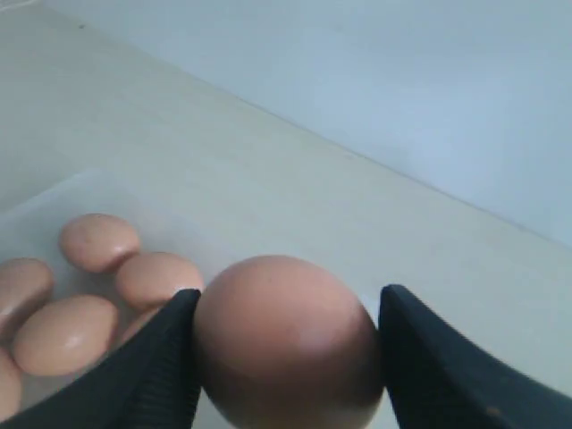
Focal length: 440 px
1. Which lies at a shorter distance from the camera: the surface at (372, 189) or the surface at (393, 38)? Reply in plain English.
The surface at (393, 38) is nearer.
2. How much further away from here is the surface at (164, 127) than the surface at (465, 42) in cm? Reply in plain English.
About 14.5 centimetres.
3. If I'm looking through this camera, how far away is the surface at (413, 289) in cm? Reply in plain English.
I'd estimate 35.4 centimetres.
